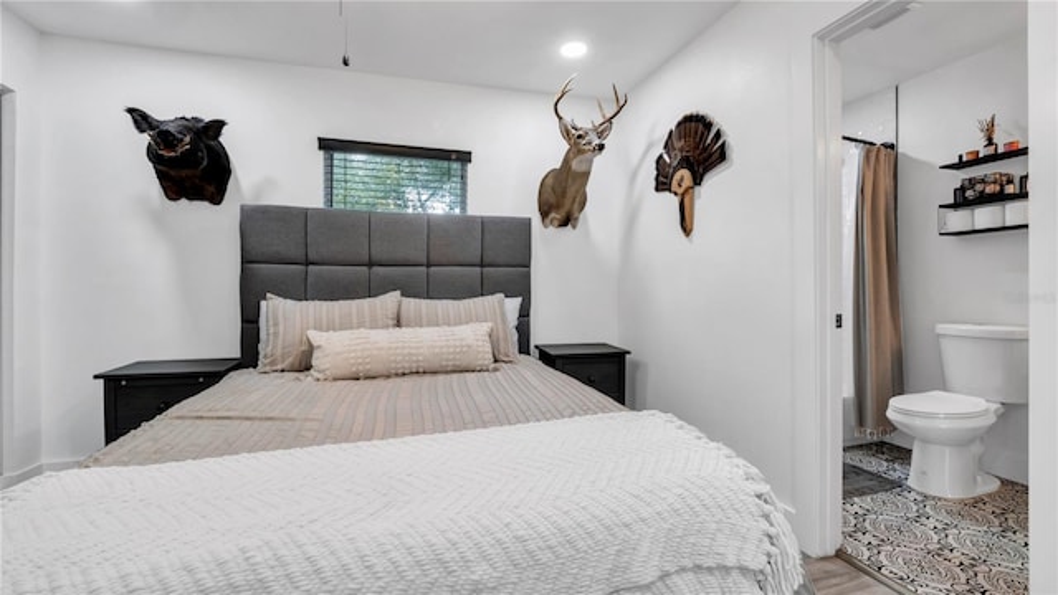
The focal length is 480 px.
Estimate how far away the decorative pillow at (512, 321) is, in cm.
319.7
